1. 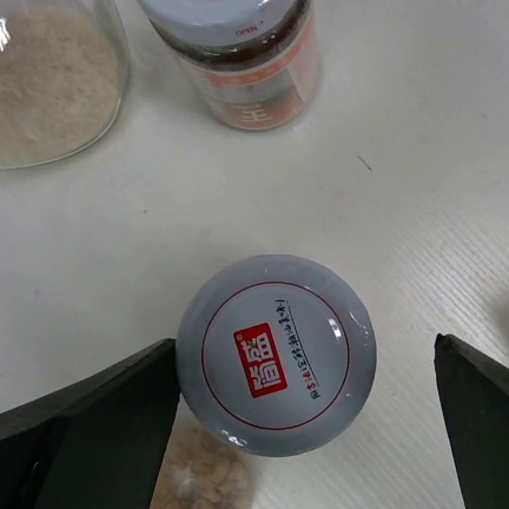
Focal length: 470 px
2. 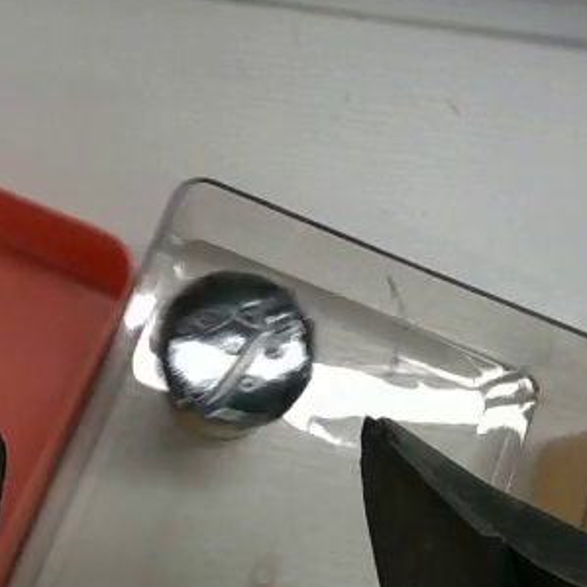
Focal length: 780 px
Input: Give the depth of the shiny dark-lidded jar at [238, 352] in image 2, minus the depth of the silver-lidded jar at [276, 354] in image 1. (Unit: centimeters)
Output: 4.9 cm
